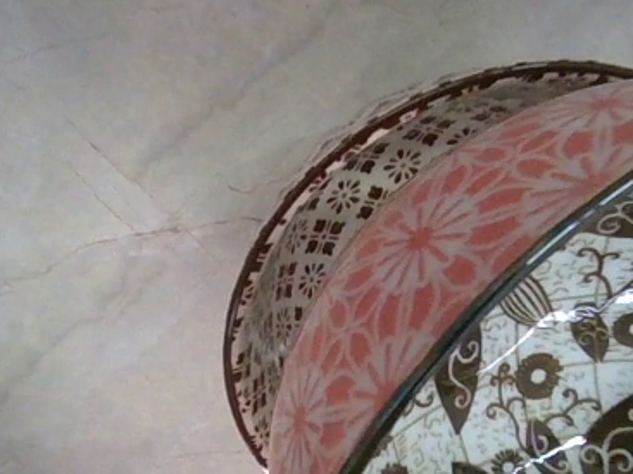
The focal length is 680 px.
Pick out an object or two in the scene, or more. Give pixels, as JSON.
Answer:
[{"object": "lattice-patterned bowl", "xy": [314, 235]}]

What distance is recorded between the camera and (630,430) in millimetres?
143

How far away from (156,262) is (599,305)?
4.35 inches

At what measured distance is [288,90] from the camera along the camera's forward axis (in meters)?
0.170

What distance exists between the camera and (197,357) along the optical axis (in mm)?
199

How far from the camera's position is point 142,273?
0.183 metres

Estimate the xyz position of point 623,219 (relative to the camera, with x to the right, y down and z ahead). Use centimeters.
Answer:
(5.8, -0.3, 13.1)

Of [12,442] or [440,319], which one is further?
[12,442]

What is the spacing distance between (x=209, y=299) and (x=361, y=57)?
0.077 meters

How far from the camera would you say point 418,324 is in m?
0.070

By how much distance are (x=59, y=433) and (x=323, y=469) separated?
157 millimetres

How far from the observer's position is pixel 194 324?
19.4 centimetres

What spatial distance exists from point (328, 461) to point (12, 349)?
0.144 m

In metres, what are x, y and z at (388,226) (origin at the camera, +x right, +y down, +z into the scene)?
(0.009, -0.001, 0.088)

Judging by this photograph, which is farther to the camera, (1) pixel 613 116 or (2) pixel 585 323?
(2) pixel 585 323

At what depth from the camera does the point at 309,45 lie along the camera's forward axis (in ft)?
0.546

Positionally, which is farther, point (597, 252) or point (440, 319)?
point (597, 252)

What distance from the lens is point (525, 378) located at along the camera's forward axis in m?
0.147
